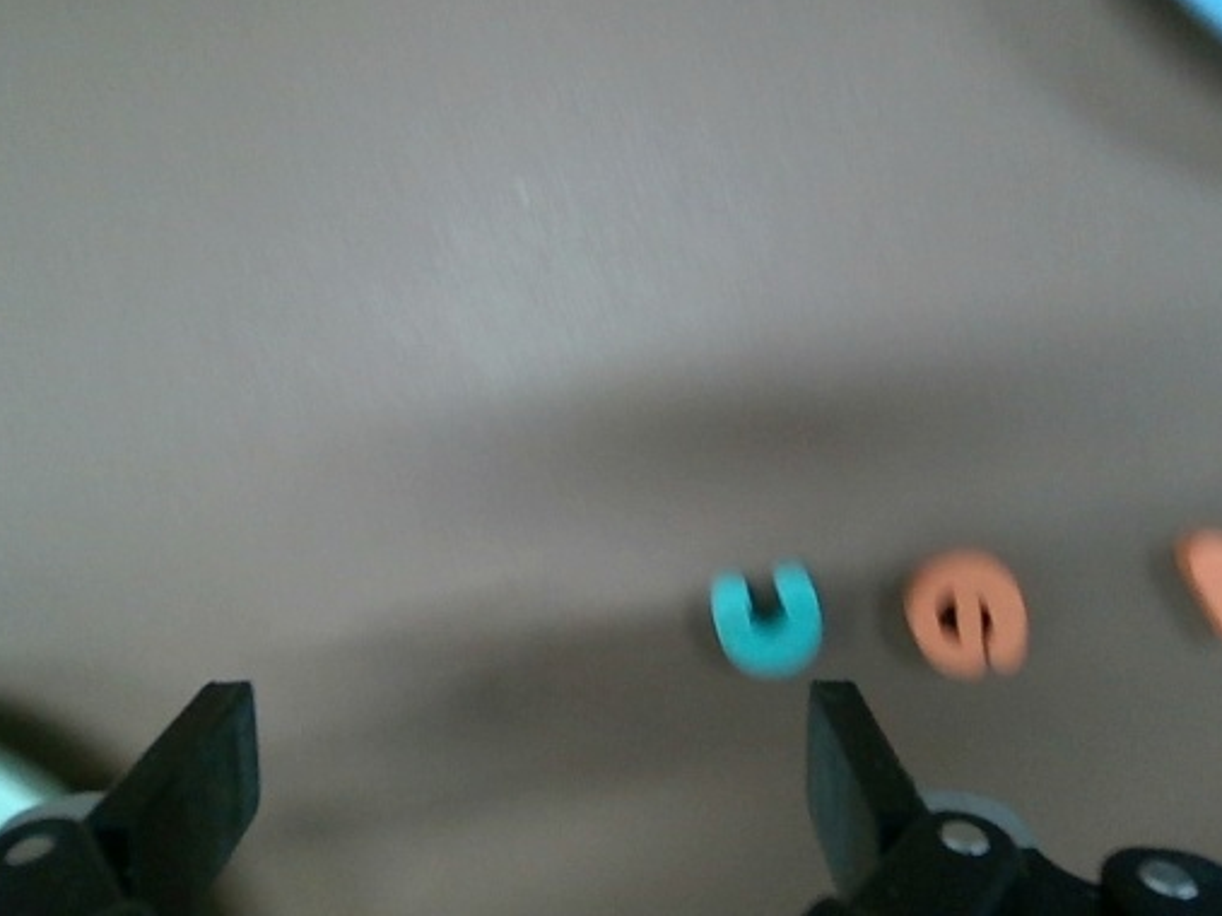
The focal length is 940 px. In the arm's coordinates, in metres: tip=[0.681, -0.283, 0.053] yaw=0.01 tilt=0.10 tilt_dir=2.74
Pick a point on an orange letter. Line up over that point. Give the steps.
Orange letter: at (967, 620)
Spot straight below the gripper: (573, 594)
Offset right in the image ~ 0.090 m
Offset up in the image ~ -0.004 m
Image right, in the arm's axes = (cos(yaw), sin(yaw)) = (cos(0.01), sin(0.01)) = (1.000, 0.010)
Image up, in the arm's axes = (-sin(yaw), cos(yaw)) = (-0.010, 1.000)
Move = offset right * image right + offset up * image up = 0.090 * (1.000, 0.010) + (-0.004) * (-0.010, 1.000) = (0.090, -0.003) m
Goal = tip + move = (0.681, -0.283) + (0.090, -0.003) = (0.771, -0.286) m
Length of the move = sqrt(0.090**2 + (-0.003)**2) = 0.090 m
Lined up already (within 0.02 m)? 0.090 >= 0.02, so no
